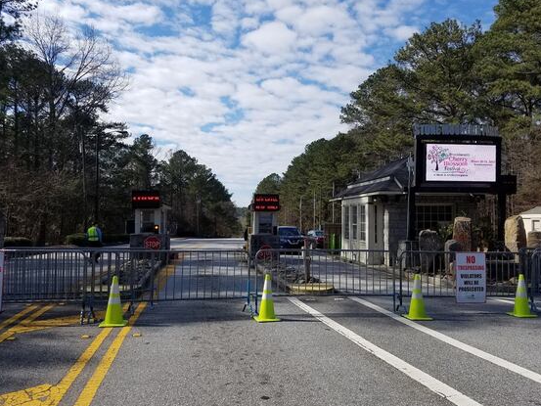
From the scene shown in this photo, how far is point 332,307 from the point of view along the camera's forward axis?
10.5 m

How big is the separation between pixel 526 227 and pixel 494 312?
20.6 meters

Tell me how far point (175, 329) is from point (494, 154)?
44.8ft

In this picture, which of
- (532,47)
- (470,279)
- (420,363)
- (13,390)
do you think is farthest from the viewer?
(532,47)

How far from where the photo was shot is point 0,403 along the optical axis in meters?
4.92

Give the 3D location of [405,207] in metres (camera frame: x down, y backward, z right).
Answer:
(0.21, -21.61, 5.65)

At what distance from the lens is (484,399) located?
503 cm

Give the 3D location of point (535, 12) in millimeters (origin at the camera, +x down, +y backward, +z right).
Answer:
(-11497, -31027, 15981)

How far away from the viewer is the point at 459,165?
17.6 metres

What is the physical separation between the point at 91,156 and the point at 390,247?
45.8m

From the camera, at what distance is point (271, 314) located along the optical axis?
903 centimetres

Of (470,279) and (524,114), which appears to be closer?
(470,279)

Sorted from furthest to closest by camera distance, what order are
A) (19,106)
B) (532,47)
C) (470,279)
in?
(19,106), (532,47), (470,279)

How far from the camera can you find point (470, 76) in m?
38.3

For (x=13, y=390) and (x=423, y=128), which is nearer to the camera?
(x=13, y=390)

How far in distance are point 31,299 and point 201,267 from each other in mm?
5362

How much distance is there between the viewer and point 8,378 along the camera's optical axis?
5724 millimetres

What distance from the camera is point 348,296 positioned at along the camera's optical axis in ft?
39.3

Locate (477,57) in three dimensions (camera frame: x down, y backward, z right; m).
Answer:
(-10.52, -37.21, 14.98)

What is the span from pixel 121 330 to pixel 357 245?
58.0 ft

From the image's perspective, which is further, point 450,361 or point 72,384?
point 450,361

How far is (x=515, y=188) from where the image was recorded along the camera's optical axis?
18.3 metres

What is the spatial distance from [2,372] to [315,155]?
74794 millimetres
